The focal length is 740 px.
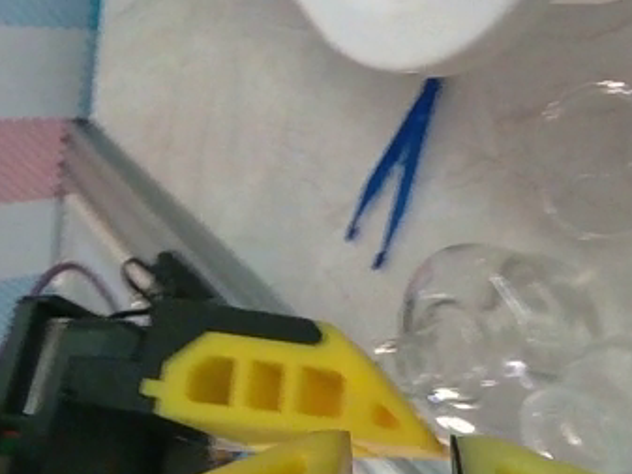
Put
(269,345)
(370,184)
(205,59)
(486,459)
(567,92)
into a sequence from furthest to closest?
(205,59), (370,184), (567,92), (269,345), (486,459)

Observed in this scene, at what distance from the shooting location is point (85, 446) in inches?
6.76

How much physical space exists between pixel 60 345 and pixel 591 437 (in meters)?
0.221

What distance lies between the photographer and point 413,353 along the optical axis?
0.379m

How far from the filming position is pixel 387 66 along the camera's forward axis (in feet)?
0.419

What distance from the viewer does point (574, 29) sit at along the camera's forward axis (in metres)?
0.282

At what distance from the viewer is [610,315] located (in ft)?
0.941

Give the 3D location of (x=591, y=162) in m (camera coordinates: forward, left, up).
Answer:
(0.284, -0.110, 0.030)

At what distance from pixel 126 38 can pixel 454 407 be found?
40.0cm

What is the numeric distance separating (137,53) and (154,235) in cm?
14.2

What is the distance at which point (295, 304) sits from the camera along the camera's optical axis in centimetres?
45.7

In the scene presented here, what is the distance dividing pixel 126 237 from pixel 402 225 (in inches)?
12.72

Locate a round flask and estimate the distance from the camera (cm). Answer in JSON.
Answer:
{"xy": [496, 302], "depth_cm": 33.2}

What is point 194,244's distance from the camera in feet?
1.754

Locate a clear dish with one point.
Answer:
(608, 145)

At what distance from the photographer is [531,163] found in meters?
0.307

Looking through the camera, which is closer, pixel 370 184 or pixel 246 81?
pixel 370 184

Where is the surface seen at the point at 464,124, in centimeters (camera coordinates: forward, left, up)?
(33.3, -6.9, 5.2)

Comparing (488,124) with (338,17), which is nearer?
(338,17)
